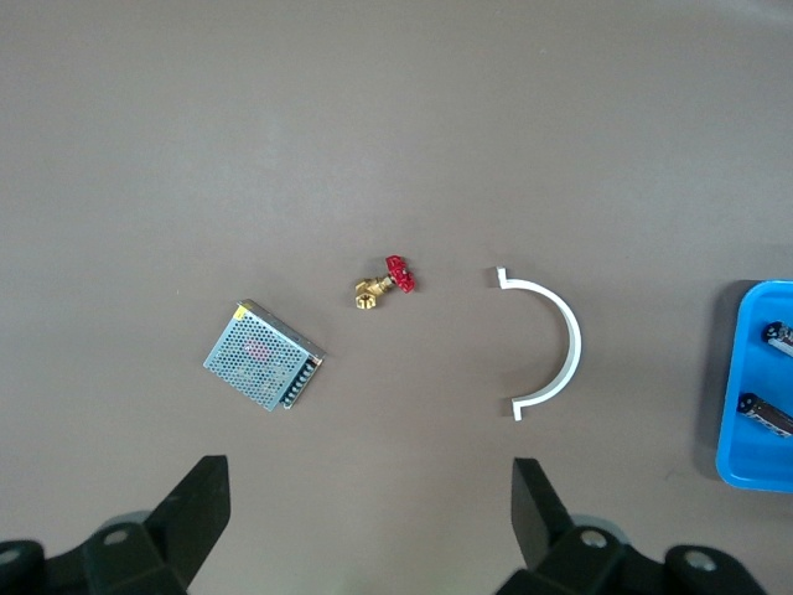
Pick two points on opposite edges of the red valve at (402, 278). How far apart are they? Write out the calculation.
Physical span ~ 4.8 cm
Opposite edges: (391, 257), (409, 292)
Span in the image = sqrt((409 - 391)**2 + (292 - 257)**2) = 39 px
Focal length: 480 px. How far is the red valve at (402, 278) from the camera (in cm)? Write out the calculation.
Depth = focal length * physical span / span in the image = 480 * 4.8 / 39 = 59.1 cm
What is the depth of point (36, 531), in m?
0.734
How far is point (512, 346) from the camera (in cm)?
63.0
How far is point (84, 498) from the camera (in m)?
0.719
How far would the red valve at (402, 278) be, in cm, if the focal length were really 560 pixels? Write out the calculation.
Depth = focal length * physical span / span in the image = 560 * 4.8 / 39 = 68.9 cm
